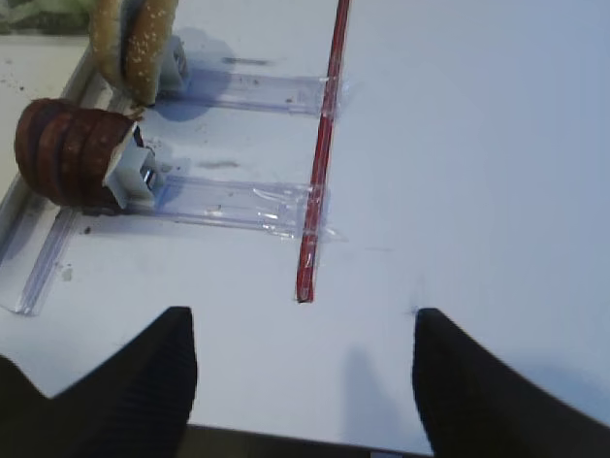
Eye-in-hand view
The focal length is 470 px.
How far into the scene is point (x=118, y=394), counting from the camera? 7.9 cm.
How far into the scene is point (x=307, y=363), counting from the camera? 27.5 cm.
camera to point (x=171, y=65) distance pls 35.1 cm.
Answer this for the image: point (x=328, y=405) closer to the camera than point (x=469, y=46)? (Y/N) Y.
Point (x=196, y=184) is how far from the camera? 33.6 cm.
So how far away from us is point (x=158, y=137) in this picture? 35.8 cm.
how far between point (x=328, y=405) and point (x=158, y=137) 22.7 cm.
